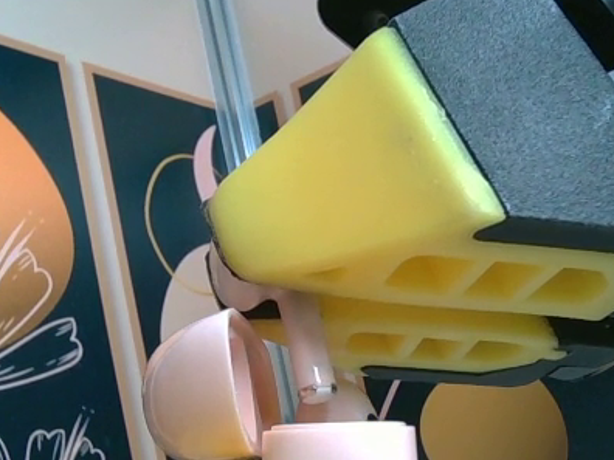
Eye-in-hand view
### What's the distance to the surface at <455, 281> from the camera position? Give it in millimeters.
88 mm

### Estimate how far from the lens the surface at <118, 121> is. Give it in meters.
0.731 m

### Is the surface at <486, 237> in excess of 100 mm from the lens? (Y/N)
N

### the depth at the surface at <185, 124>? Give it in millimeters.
828 mm

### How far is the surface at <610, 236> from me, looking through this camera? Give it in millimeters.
79 mm

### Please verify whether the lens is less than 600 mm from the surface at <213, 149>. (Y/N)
N

